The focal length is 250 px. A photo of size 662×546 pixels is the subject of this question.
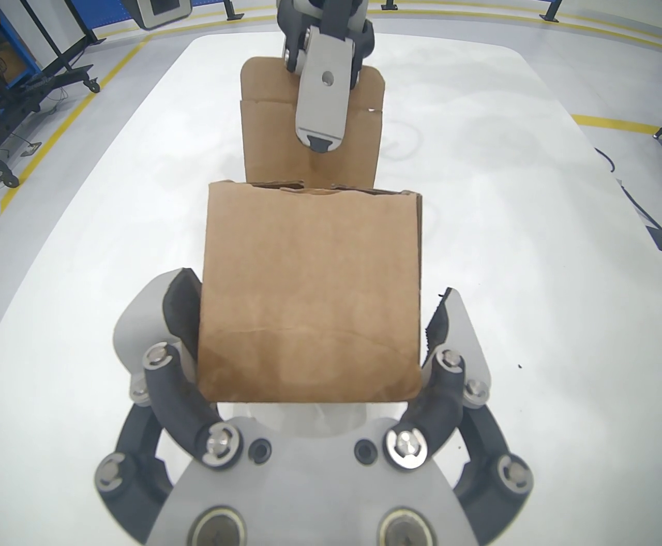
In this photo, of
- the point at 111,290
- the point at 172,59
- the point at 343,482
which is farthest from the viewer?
the point at 172,59

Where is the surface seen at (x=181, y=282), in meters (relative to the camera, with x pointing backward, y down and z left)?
(-0.100, 0.002, 0.055)

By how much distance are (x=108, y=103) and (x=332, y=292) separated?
7.932 ft

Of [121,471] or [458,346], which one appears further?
[458,346]

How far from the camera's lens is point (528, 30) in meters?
1.755

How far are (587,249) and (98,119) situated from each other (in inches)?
92.42

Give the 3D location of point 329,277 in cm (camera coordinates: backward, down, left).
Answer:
(-9.1, 0.0, -0.5)

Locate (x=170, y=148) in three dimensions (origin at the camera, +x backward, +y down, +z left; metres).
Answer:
(-0.277, -0.149, 0.169)

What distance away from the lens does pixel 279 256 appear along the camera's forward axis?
0.298 feet

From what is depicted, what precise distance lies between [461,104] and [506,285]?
268 mm

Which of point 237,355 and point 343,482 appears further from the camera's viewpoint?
point 237,355

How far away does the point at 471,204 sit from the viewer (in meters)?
0.229

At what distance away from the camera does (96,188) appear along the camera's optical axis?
0.822 feet

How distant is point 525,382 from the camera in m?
0.155

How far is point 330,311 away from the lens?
0.294 feet

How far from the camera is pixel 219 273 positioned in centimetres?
9.0

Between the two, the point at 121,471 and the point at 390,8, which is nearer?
the point at 121,471

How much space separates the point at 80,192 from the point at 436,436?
1.197 ft

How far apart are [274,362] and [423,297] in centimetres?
13.8

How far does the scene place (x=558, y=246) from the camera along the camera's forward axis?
20.4 cm

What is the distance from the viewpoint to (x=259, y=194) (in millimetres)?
90

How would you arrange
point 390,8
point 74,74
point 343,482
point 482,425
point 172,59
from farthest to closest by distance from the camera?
1. point 390,8
2. point 172,59
3. point 74,74
4. point 482,425
5. point 343,482

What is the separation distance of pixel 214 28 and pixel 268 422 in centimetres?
319.8
